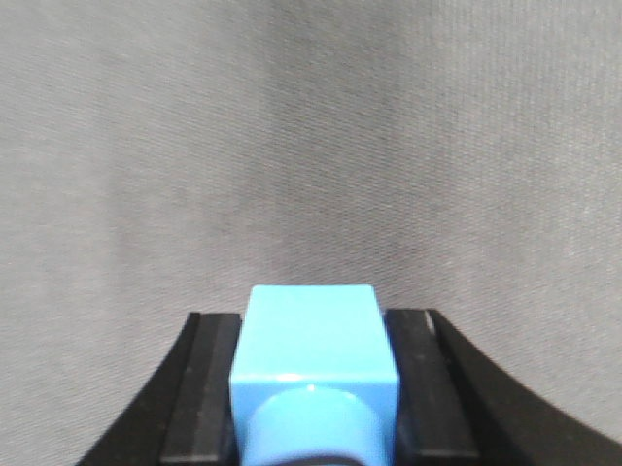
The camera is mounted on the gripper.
1. Is the belt at [311, 146] less than 10in from the camera? Answer yes or no.
Yes.
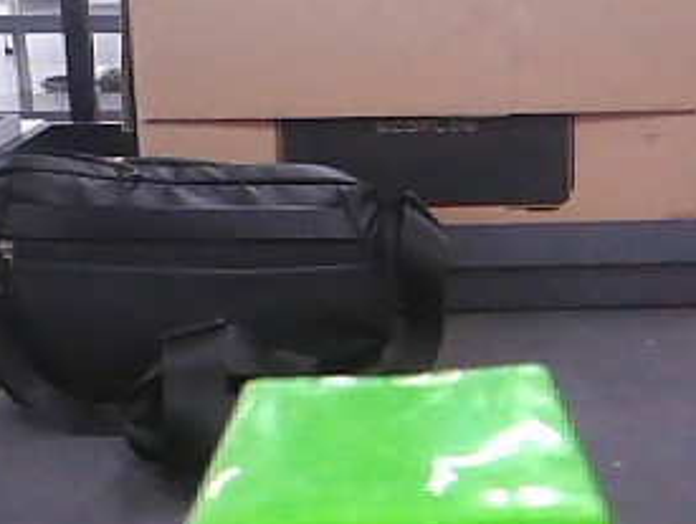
2. Is the spot at [39, 330] less than 20in from the camera? Answer yes or no.
No.
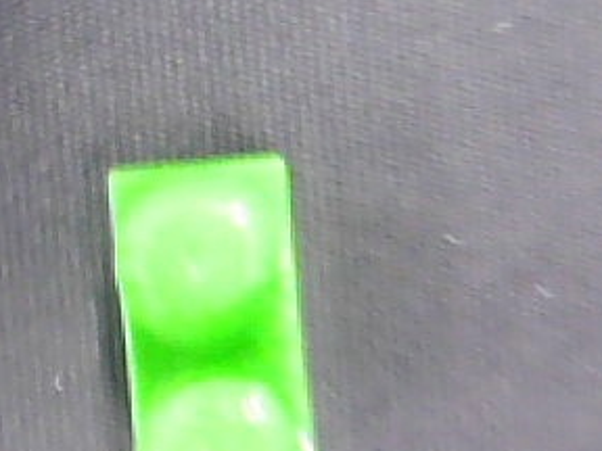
3. Is the spot at [494, 272] less than 10in from the camera? Answer yes or no.
Yes.
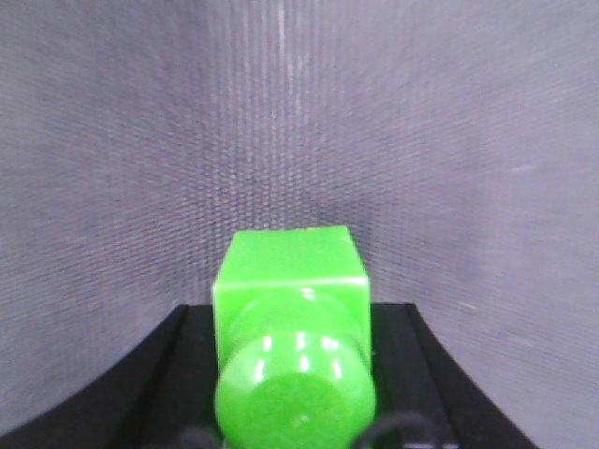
4. Is the green block at [290, 267] less than 3in from the camera? Answer yes or no.
No.
